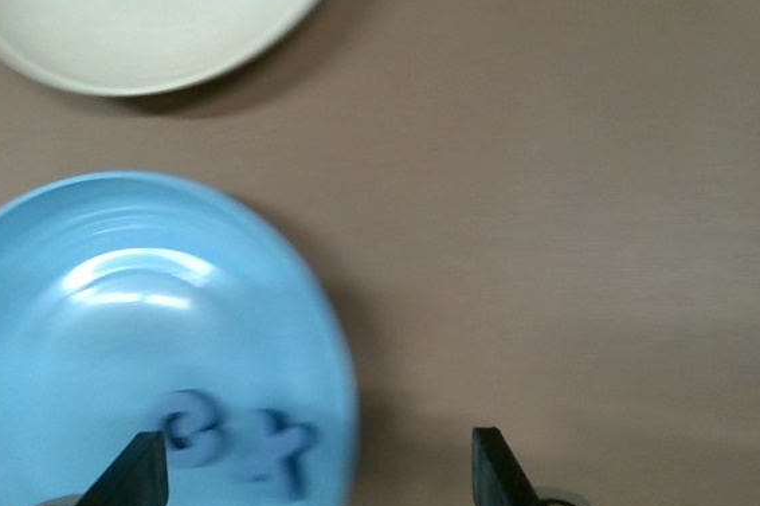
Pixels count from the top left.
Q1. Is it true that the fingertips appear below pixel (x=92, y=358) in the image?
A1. yes

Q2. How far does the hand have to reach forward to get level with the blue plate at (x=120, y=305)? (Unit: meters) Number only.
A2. 0.082

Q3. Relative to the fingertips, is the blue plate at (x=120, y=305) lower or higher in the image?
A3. higher

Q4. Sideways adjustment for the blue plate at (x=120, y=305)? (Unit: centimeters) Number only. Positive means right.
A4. -9.8

